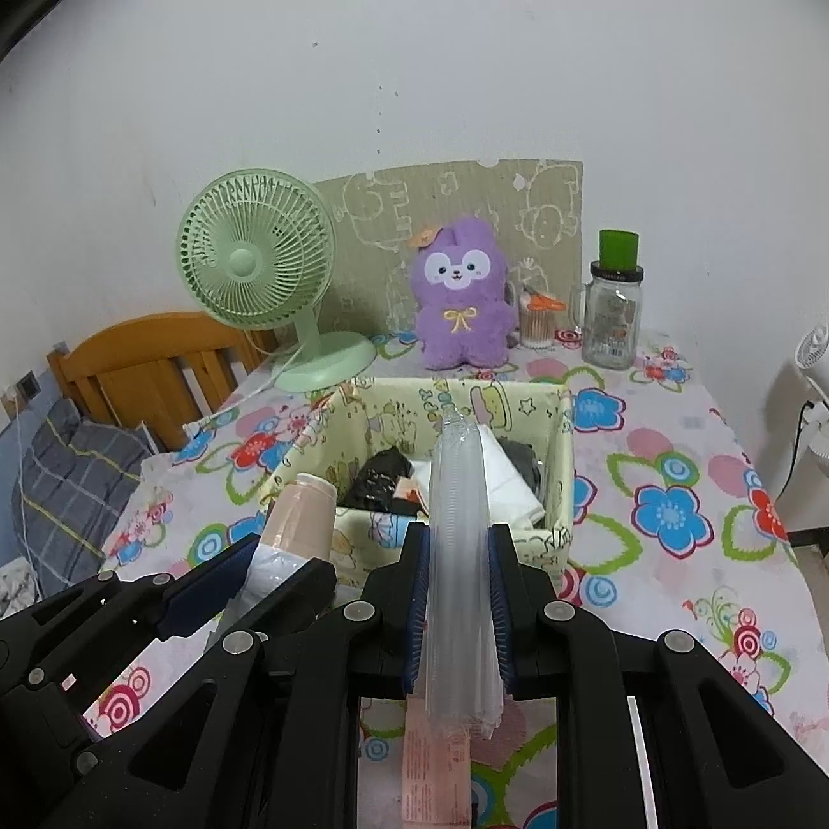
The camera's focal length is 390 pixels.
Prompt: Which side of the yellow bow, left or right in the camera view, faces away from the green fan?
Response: Right

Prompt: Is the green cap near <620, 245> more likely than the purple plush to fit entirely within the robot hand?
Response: Yes

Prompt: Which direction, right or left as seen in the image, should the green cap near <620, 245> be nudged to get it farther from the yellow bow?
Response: Right

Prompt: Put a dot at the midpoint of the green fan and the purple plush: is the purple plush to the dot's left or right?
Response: Right

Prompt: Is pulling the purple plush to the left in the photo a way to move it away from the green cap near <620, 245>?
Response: Yes

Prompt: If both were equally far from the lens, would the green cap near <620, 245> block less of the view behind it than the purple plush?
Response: Yes

